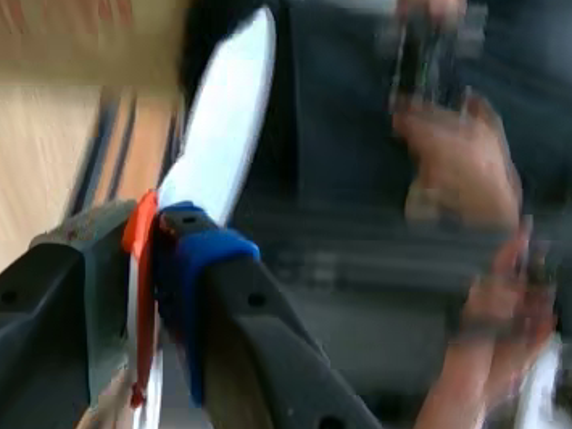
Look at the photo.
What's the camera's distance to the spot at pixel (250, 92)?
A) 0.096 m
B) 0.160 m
B
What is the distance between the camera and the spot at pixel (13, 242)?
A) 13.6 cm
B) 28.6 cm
B
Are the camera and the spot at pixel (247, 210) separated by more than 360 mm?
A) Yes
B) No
A
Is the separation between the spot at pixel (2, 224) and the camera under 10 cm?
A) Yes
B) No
B
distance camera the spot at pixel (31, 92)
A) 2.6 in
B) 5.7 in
B
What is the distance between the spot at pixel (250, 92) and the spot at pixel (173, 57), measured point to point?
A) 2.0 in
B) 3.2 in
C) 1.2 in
C
